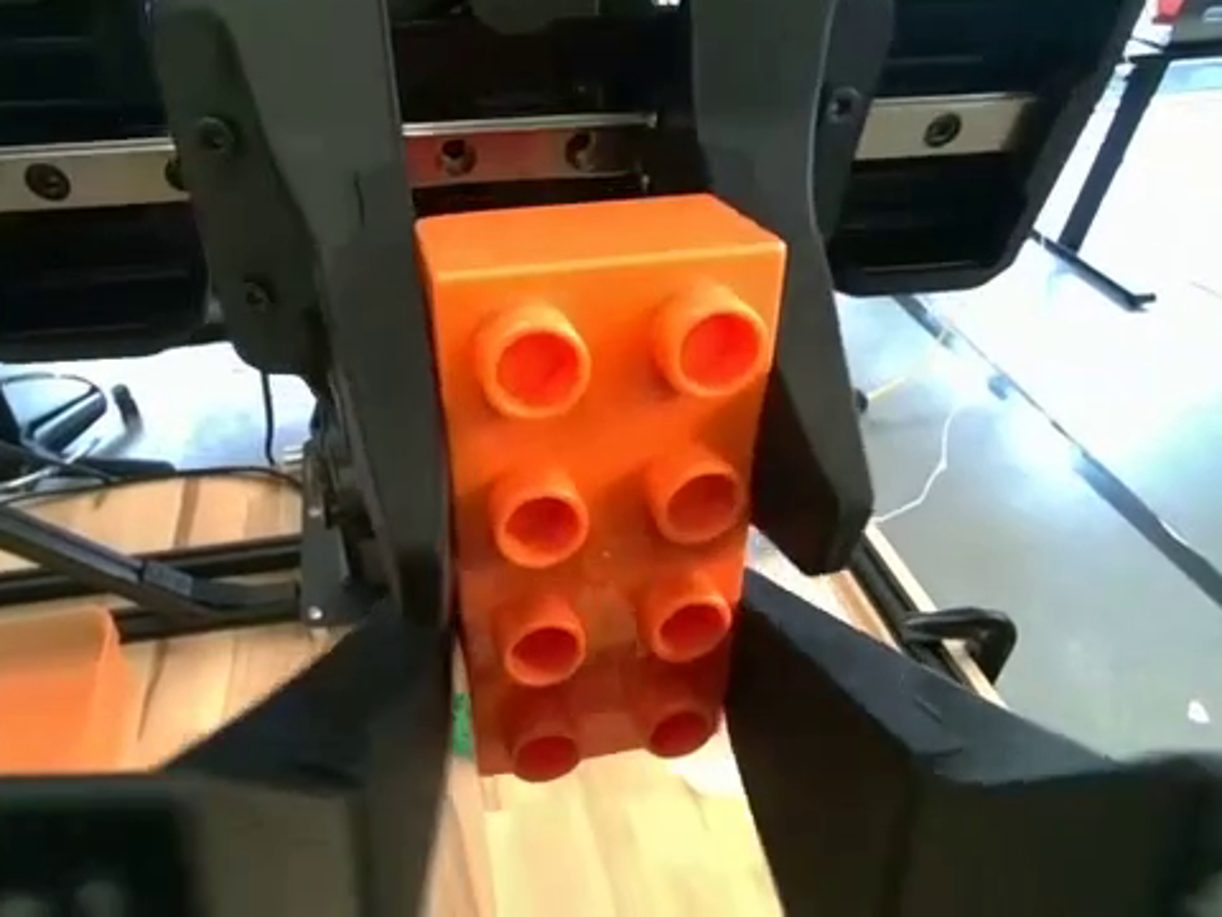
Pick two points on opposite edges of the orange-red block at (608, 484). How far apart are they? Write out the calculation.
Real size: about 3.2 cm
Endpoints: (453, 502), (746, 469)
Size in the image = sqrt((746 - 453)^2 + (502 - 469)^2) = 295 px
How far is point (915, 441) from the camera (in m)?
2.23
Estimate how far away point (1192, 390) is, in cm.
240.4
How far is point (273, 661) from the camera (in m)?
0.60
